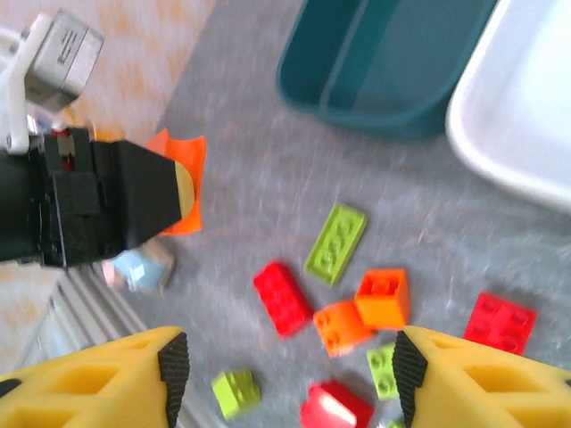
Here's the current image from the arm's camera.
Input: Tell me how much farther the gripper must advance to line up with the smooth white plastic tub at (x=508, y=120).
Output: About 18.7 centimeters.
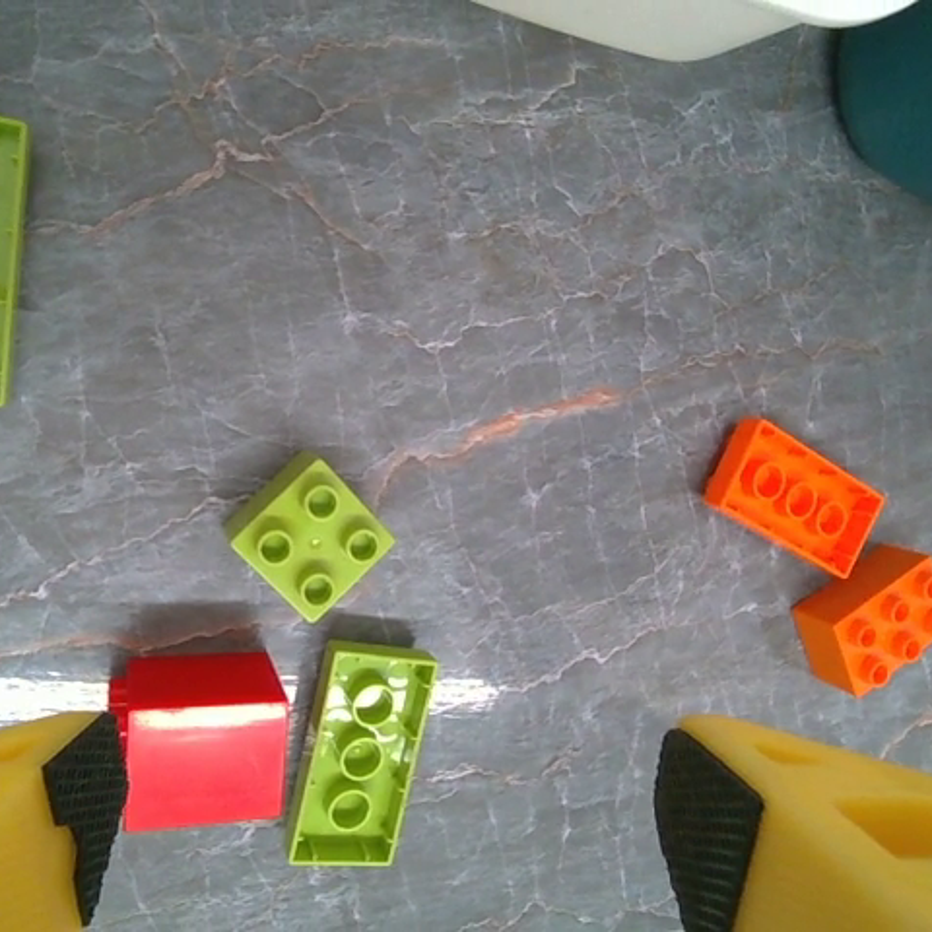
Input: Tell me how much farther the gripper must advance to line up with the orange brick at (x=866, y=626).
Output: About 14.1 centimeters.
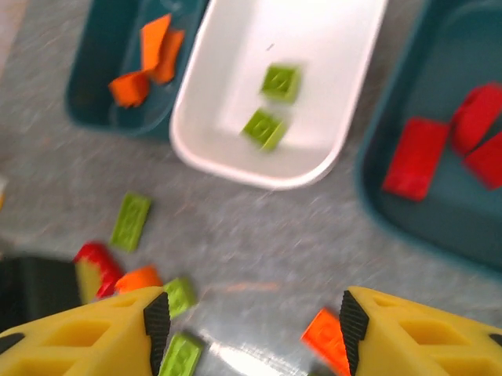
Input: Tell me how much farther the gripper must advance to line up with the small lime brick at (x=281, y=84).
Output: About 25.5 centimeters.
